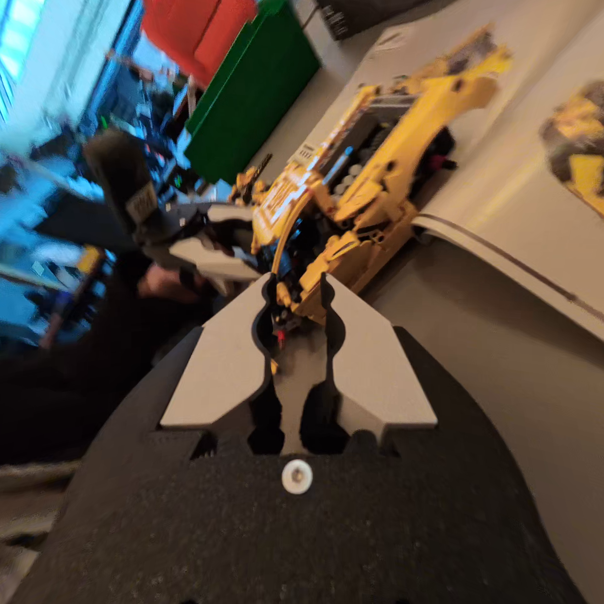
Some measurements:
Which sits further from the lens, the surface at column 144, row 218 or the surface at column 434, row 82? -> The surface at column 144, row 218 is the farther one.
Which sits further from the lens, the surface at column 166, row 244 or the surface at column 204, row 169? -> The surface at column 204, row 169 is the farther one.
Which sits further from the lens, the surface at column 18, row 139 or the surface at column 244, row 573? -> The surface at column 18, row 139 is the farther one.
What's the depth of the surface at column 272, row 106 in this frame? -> Close to 17.6 inches.
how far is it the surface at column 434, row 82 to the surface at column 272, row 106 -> About 15.6 inches, straight-line.
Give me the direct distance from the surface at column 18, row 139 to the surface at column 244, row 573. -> About 304.2 inches.
